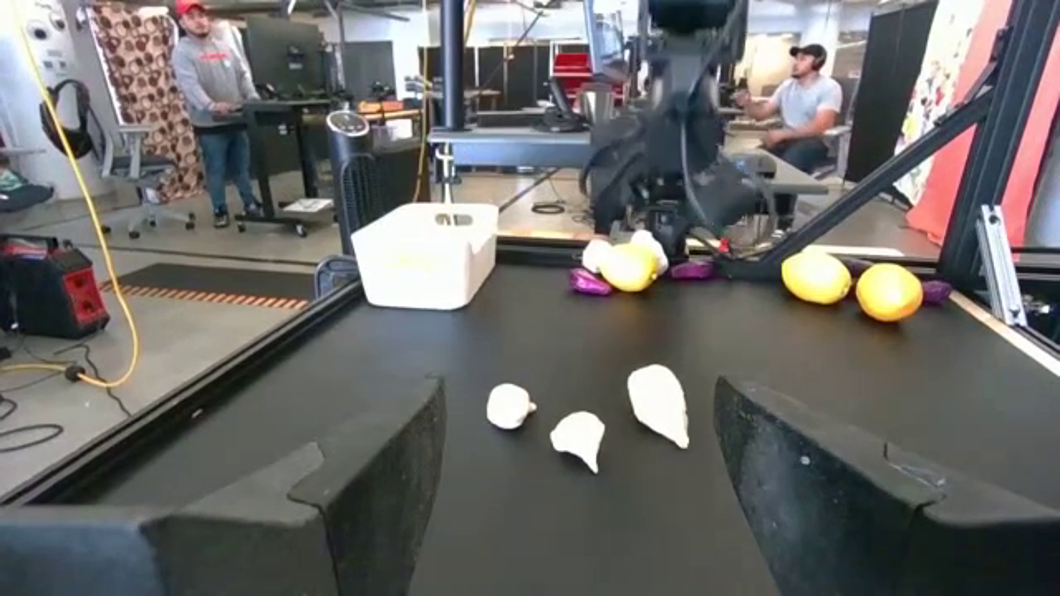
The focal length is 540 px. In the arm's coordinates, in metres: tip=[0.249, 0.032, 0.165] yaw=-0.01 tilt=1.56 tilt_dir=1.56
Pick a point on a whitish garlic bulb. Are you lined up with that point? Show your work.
Whitish garlic bulb: at (509, 406)
Going straight down, the gripper lands: below the image
Offset right in the image ≈ -0.030 m
Offset up in the image ≈ 0.255 m
Image right, in the arm's axes = (cos(yaw), sin(yaw)) = (cos(-0.01), sin(-0.01)) = (1.000, -0.010)
Image up, in the arm's axes = (-sin(yaw), cos(yaw)) = (0.010, 1.000)
Move = offset right × image right + offset up × image up = -0.030 × (1.000, -0.010) + 0.255 × (0.010, 1.000) = (-0.027, 0.255) m
Target = tip + move = (0.249, 0.032) + (-0.027, 0.255) = (0.222, 0.287) m
Length of the move = √((-0.027)² + 0.255²) = 0.256 m
Lined up (within 0.02 m)? 0.256 ≥ 0.02, so no
